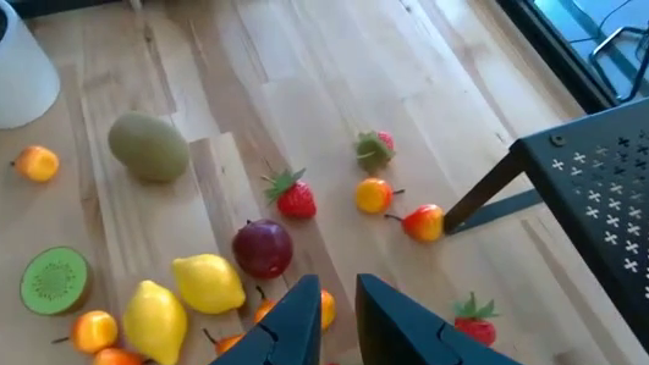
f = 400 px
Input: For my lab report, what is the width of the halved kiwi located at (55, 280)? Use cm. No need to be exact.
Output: It's about 5 cm across.
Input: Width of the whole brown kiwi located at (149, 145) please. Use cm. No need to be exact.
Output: My estimate is 7 cm.
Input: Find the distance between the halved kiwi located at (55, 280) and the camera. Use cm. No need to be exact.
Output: 29 cm.
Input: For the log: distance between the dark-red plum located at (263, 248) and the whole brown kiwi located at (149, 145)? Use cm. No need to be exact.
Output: About 13 cm, straight-line.
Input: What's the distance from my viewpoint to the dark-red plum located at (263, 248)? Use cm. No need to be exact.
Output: Roughly 30 cm from the viewpoint.
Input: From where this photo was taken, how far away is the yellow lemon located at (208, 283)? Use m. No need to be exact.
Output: It's about 0.29 m away.
